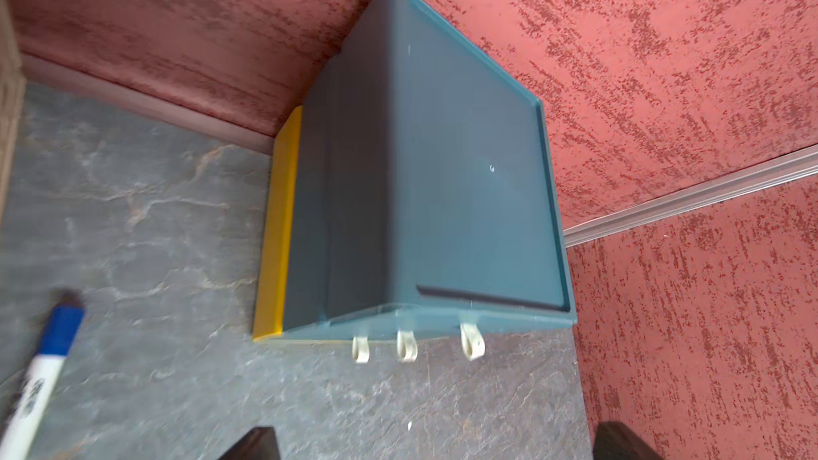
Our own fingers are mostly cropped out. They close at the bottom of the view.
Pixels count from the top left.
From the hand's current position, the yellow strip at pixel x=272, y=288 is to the left.
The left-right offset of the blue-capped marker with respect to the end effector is 25.2 centimetres to the left.
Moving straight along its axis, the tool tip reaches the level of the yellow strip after 18.1 centimetres.
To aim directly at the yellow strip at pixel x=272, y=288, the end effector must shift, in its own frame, down.
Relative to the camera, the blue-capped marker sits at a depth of 23.1 centimetres.
